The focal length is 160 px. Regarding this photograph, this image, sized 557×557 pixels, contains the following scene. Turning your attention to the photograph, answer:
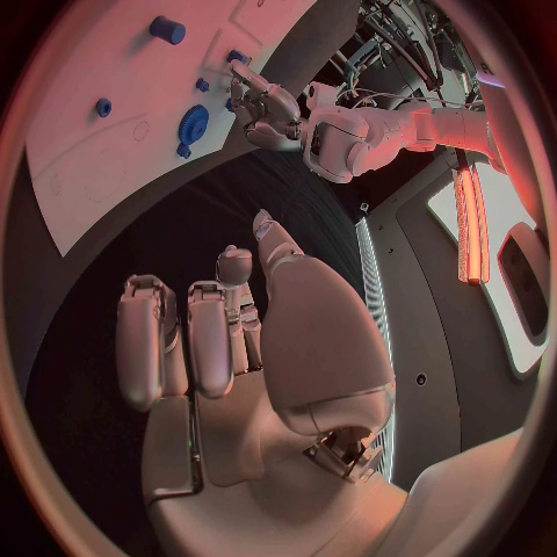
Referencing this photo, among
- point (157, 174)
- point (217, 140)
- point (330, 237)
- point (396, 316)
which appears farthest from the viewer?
point (330, 237)

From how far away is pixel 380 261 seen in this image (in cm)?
185.4

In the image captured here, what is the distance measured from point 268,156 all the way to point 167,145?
1.615 m

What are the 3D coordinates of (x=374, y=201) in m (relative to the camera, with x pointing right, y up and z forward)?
(1.894, 1.162, 2.473)

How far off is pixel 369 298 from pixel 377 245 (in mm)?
779

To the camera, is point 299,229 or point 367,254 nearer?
point 299,229

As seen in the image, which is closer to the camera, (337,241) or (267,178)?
(267,178)

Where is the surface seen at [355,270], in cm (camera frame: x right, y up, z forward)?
(110.8, 7.7, 195.7)

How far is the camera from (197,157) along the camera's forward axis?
287 mm

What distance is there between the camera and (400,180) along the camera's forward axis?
210.6 cm

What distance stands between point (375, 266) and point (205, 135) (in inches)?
88.35

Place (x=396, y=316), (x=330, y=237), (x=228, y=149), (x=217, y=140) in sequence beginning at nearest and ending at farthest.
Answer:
(x=217, y=140) → (x=228, y=149) → (x=396, y=316) → (x=330, y=237)

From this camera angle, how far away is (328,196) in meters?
2.329

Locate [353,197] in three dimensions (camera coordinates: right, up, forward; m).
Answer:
(1.487, 1.204, 2.572)

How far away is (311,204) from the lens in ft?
5.792

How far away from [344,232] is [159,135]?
7.774 feet

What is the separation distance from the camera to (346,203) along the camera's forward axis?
8.717ft

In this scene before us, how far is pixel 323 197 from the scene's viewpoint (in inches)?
84.00

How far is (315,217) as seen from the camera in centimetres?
170.1

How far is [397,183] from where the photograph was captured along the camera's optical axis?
7.093 ft

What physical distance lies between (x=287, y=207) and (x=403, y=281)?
1.445m

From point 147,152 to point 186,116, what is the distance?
0.238 ft

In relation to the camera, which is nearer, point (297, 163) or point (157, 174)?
point (157, 174)
